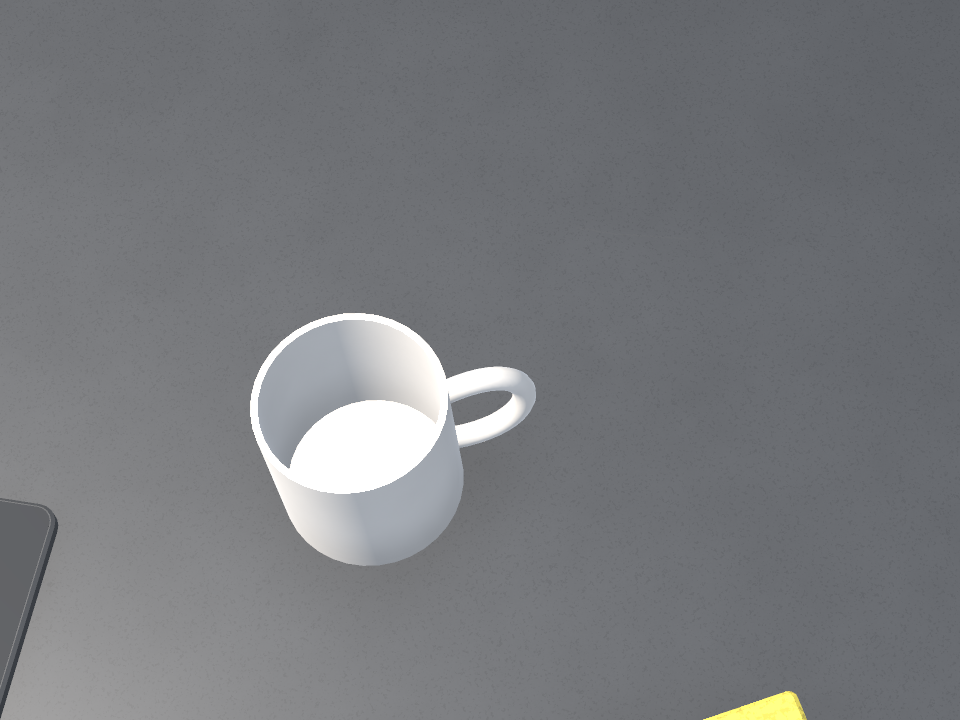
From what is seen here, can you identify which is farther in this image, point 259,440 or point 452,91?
point 452,91

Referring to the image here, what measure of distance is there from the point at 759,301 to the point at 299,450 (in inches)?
8.66

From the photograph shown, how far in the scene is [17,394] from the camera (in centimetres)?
86.1

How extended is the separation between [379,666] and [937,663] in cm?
23.3

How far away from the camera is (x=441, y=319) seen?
33.99 inches

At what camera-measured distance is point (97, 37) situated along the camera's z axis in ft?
3.113

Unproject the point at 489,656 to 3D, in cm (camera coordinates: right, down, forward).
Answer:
(0.4, 12.5, 79.0)

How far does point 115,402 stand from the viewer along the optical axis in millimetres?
856

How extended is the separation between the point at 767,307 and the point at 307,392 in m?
0.214

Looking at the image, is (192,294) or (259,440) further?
(192,294)

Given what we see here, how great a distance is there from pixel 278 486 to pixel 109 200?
20.7 cm

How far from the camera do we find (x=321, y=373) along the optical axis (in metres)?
0.807

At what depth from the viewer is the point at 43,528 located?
821 millimetres

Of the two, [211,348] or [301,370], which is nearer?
[301,370]

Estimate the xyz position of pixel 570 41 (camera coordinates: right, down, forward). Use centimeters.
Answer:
(4.5, -15.8, 92.8)

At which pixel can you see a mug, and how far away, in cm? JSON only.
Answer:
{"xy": [366, 430], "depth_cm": 83.6}

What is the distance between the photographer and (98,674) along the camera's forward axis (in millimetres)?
798

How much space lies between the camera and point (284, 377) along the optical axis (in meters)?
0.786
